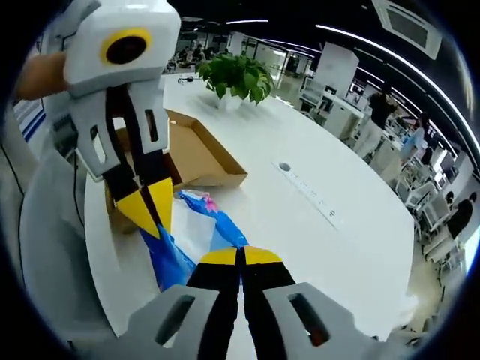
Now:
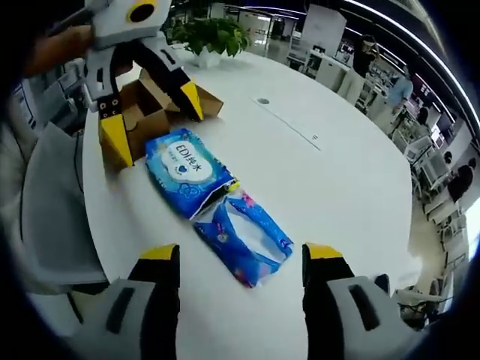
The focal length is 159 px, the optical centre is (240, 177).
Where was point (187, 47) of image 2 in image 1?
[209, 85]
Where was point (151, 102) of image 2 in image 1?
[166, 159]
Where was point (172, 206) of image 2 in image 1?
hidden
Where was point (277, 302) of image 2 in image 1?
out of view
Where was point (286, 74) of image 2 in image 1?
[306, 129]
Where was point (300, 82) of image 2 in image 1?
[320, 139]
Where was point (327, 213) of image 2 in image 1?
[335, 295]
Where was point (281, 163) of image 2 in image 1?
[300, 248]
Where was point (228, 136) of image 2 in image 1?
[249, 215]
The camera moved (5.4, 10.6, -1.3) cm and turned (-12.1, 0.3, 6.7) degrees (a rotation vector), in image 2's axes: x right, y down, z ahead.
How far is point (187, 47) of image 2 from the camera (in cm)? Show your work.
Match in image 1: (209, 85)
Lens distortion: too large to triangulate
Estimated depth: about 55.9 cm
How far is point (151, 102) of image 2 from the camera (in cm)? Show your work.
Match in image 1: (166, 159)
Lens distortion: too large to triangulate
Estimated depth: about 33.1 cm
